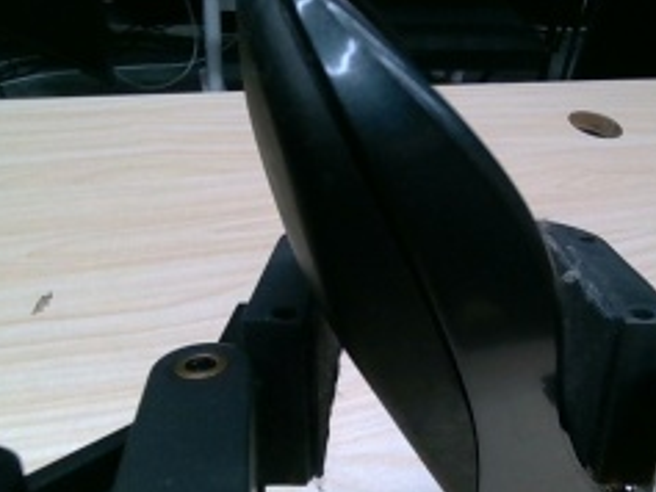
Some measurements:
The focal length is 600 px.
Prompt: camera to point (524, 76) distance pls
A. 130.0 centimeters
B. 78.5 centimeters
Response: A

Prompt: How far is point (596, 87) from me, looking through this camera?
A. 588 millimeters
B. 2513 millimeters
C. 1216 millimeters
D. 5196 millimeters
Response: A

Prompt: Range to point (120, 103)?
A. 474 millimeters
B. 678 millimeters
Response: A

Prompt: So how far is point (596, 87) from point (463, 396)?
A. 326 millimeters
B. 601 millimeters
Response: B

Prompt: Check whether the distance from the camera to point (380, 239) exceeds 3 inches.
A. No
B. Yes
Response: A

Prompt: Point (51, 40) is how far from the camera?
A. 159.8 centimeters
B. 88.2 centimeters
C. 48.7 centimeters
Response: A

